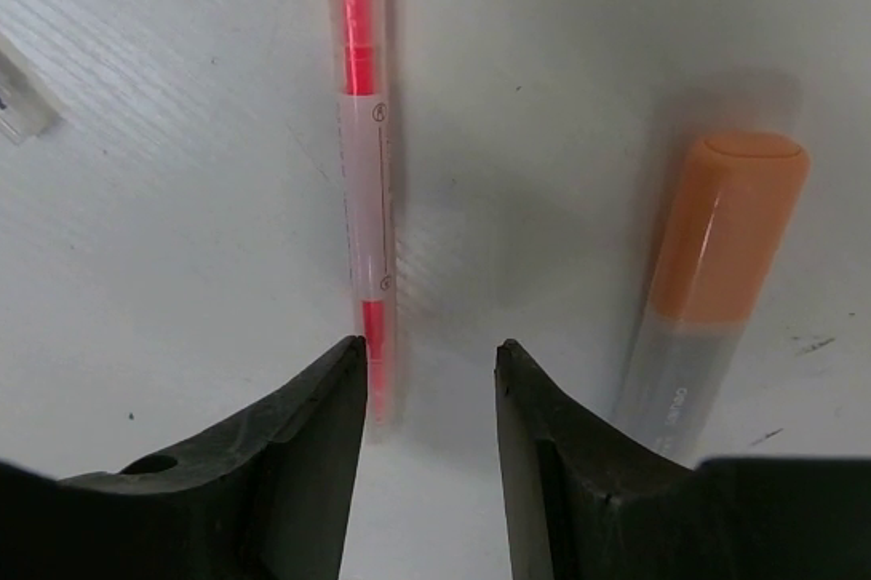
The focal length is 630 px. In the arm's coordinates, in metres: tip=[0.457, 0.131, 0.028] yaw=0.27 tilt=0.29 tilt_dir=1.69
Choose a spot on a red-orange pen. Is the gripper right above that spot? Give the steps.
Red-orange pen: pixel (366, 111)
Where the gripper would land: (428, 319)
Gap right in the image ≈ -0.011 m
Gap up in the image ≈ 0.056 m
Image right, in the arm's axes = (cos(yaw), sin(yaw)) = (cos(0.27), sin(0.27)) = (0.964, 0.267)
Image up, in the arm's axes = (-sin(yaw), cos(yaw)) = (-0.267, 0.964)
Move = gap right * image right + gap up * image up = -0.011 * (0.964, 0.267) + 0.056 * (-0.267, 0.964) = (-0.026, 0.051) m
New position = tip + move = (0.457, 0.131) + (-0.026, 0.051) = (0.431, 0.182) m
Distance to move = sqrt((-0.026)^2 + 0.051^2) = 0.057 m
Lined up (within 0.02 m)? 0.057 >= 0.02, so no
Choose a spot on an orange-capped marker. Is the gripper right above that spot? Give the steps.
Orange-capped marker: pixel (743, 179)
Where the gripper would land: (428, 319)
Gap right in the image ≈ 0.063 m
Gap up in the image ≈ 0.046 m
Image right, in the arm's axes = (cos(yaw), sin(yaw)) = (cos(0.27), sin(0.27)) = (0.964, 0.267)
Image up, in the arm's axes = (-sin(yaw), cos(yaw)) = (-0.267, 0.964)
Move = gap right * image right + gap up * image up = 0.063 * (0.964, 0.267) + 0.046 * (-0.267, 0.964) = (0.048, 0.061) m
New position = tip + move = (0.457, 0.131) + (0.048, 0.061) = (0.505, 0.192) m
Distance to move = sqrt(0.048^2 + 0.061^2) = 0.078 m
Lined up (within 0.02 m)? 0.078 >= 0.02, so no
